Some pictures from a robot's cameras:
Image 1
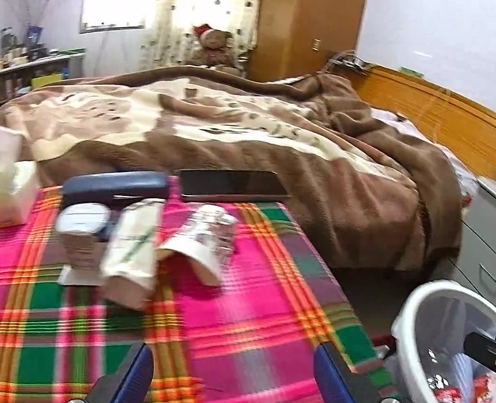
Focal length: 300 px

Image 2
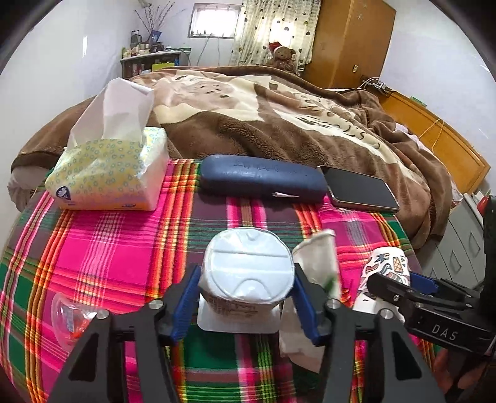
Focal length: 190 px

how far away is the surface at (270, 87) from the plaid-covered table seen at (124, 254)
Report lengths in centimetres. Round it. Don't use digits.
one hundred twenty-one centimetres
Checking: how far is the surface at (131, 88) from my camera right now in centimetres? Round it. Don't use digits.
eleven centimetres
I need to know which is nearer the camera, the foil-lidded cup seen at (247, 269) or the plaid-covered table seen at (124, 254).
the foil-lidded cup
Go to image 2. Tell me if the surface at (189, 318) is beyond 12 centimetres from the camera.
no
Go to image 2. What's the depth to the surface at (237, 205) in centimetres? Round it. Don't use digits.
twenty centimetres
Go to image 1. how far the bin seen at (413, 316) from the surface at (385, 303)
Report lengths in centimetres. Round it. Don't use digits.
seventy-three centimetres
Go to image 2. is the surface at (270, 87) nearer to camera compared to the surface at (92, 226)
no
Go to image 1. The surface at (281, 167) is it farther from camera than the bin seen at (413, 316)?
yes
